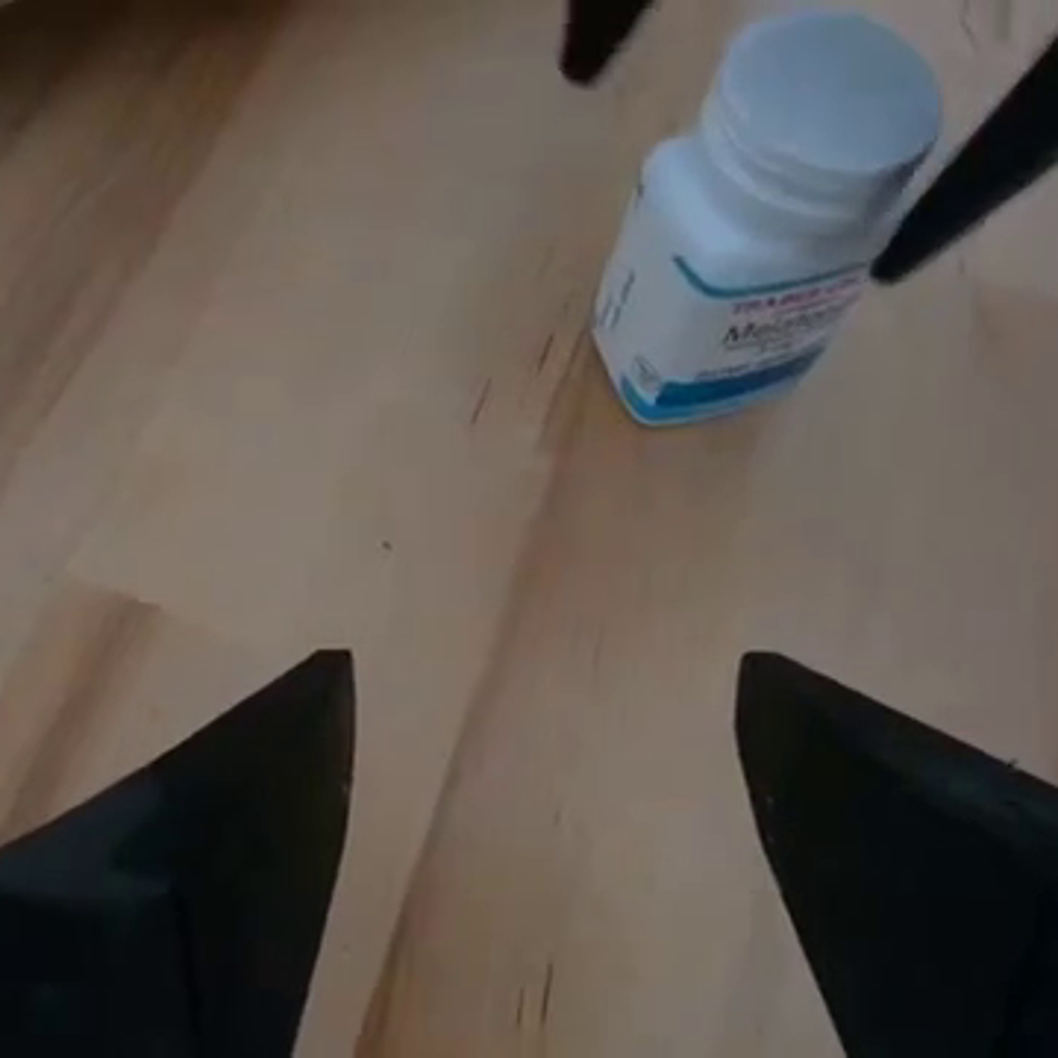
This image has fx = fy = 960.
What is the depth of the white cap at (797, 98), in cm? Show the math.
True span ≈ 3.7 cm
Edges: (723, 61), (920, 159)
Apparent span = √((920 − 723)² + (159 − 61)²) = 220 px
Distance from the camera = focal length × true span ÷ apparent span = 960 × 3.7 ÷ 220 = 16.1 cm
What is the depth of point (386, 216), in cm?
24.5
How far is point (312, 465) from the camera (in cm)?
21.7
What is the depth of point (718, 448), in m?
0.227
